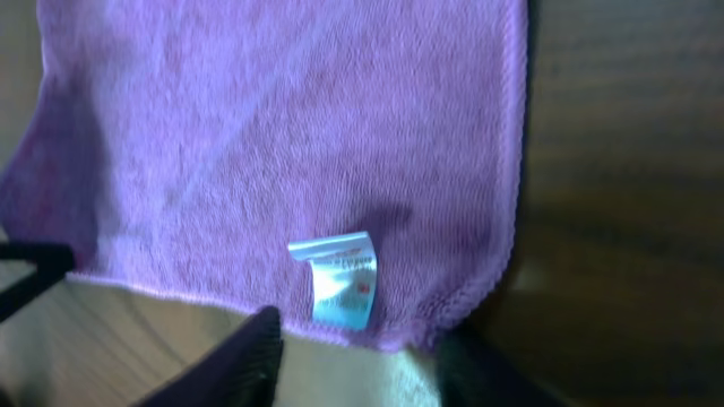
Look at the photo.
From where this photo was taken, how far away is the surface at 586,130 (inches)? 3.1 in
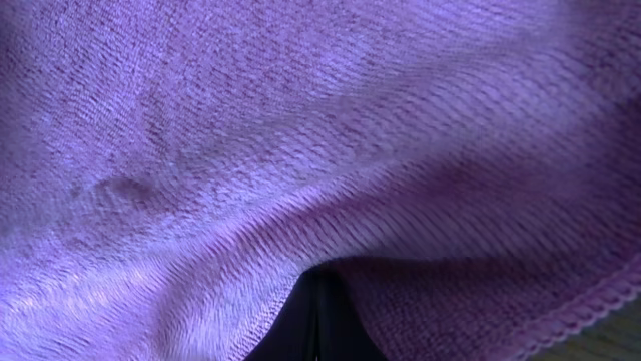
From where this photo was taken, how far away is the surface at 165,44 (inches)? 4.1 in
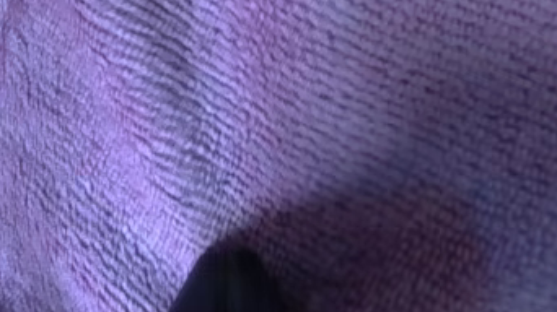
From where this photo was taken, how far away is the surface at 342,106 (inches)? 3.4 in
